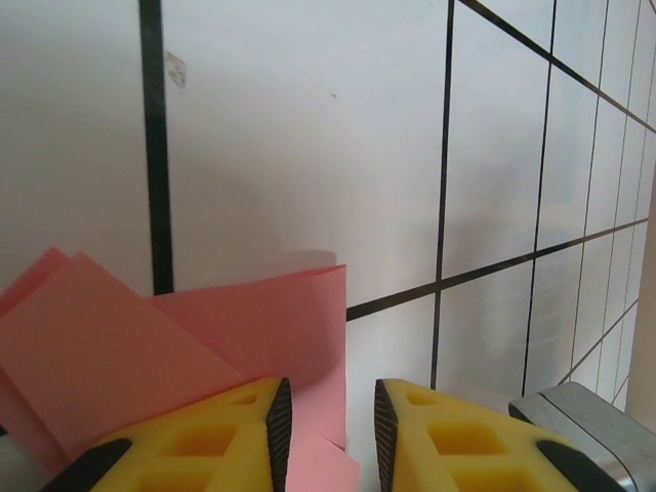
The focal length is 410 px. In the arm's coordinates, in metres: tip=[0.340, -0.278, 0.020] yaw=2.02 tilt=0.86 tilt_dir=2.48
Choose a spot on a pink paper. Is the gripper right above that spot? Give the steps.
Pink paper: at (98, 363)
Spot straight below the gripper: (301, 382)
Offset right in the picture ≈ -0.045 m
Offset up in the picture ≈ 0.019 m
Picture right, in the arm's axes = (cos(yaw), sin(yaw)) = (cos(2.02), sin(2.02)) = (-0.434, 0.901)
Picture up, in the arm's axes = (-sin(yaw), cos(yaw)) = (-0.901, -0.434)
Move = offset right · picture right + offset up · picture up = -0.045 · (-0.434, 0.901) + 0.019 · (-0.901, -0.434) = (0.002, -0.049) m
Goal = tip + move = (0.340, -0.278) + (0.002, -0.049) = (0.342, -0.327) m
Distance to move = √(0.002² + (-0.049)²) = 0.049 m
Lined up (within 0.02 m)? 0.049 ≥ 0.02, so no
